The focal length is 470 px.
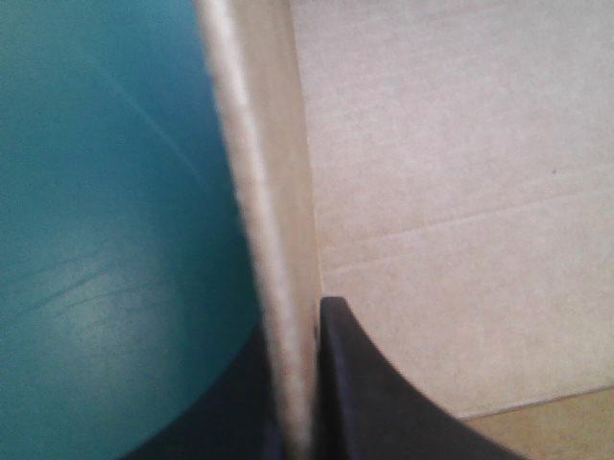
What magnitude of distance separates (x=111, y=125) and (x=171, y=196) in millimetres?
33

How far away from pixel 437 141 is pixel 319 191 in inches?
1.88

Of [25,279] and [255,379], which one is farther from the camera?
[25,279]

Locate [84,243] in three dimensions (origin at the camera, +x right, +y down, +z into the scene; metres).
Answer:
(-0.081, 0.014, 0.178)

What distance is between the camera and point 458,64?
175 millimetres

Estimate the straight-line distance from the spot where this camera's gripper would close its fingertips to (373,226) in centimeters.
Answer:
6.9

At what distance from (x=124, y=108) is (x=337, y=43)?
8.1 centimetres

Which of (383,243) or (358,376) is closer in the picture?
(358,376)

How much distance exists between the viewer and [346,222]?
0.589ft

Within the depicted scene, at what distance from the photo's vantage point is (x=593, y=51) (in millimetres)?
176

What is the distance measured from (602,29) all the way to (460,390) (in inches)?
5.71

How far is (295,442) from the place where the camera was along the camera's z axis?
82 millimetres

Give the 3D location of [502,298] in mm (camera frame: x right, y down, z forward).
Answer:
(76, 35, 183)

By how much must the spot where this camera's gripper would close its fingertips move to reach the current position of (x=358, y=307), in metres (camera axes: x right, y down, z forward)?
(0.020, 0.007, 0.062)

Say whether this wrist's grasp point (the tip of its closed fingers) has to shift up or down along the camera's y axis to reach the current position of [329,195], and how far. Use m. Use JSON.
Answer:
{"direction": "up", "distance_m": 0.036}

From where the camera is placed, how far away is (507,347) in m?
0.18

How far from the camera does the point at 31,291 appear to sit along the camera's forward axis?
180 millimetres

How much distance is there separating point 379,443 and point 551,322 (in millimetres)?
151

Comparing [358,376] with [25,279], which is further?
[25,279]

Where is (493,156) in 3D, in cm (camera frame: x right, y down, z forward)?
(7.1, -1.9, 17.9)

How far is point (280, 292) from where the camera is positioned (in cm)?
10.0

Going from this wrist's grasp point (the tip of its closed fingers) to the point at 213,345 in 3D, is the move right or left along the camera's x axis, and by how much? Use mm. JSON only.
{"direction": "left", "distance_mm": 36}

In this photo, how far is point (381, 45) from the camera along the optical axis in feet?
0.57

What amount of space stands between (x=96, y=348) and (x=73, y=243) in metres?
0.04

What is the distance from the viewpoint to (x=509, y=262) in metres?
0.18
